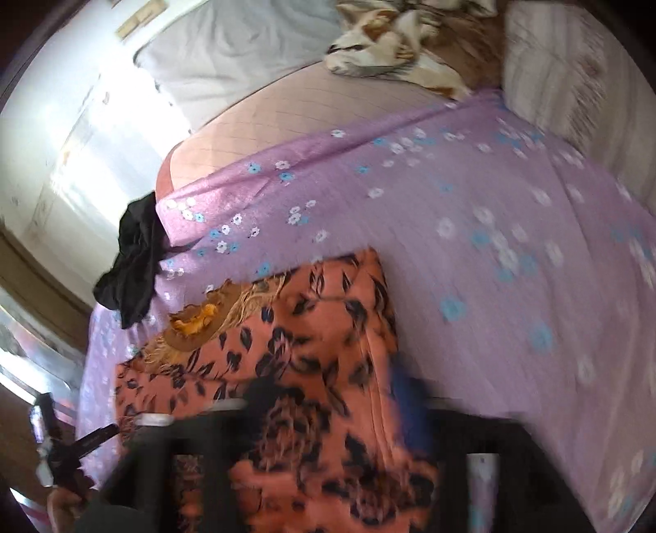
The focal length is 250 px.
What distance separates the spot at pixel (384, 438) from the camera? 0.144 m or so.
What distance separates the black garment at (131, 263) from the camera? 0.475 m or so.
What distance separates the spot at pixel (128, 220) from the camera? 0.555 m or so.
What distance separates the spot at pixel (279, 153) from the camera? 0.444 m or so.
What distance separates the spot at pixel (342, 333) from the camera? 0.213 m or so.
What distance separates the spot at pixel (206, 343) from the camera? 0.275 m or so.
